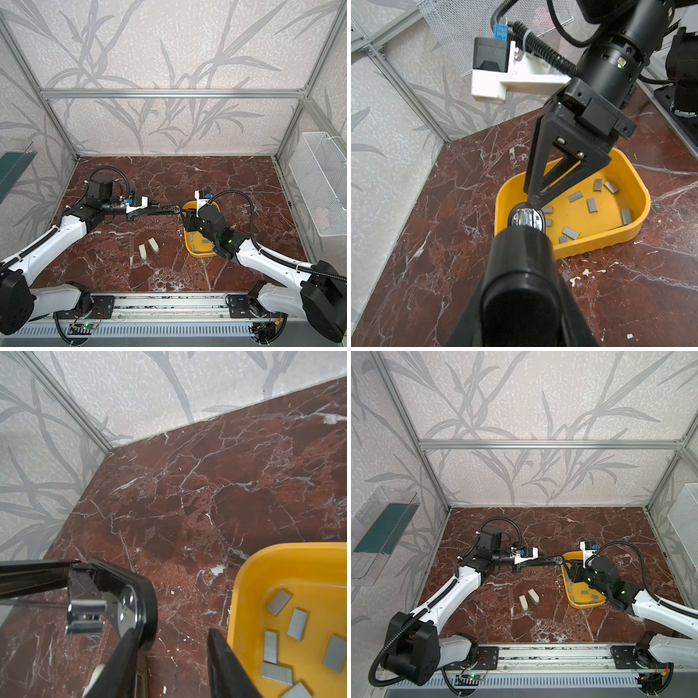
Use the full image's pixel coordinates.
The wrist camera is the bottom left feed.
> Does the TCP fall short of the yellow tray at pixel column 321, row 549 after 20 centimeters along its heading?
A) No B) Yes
A)
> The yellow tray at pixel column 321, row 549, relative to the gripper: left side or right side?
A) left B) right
B)
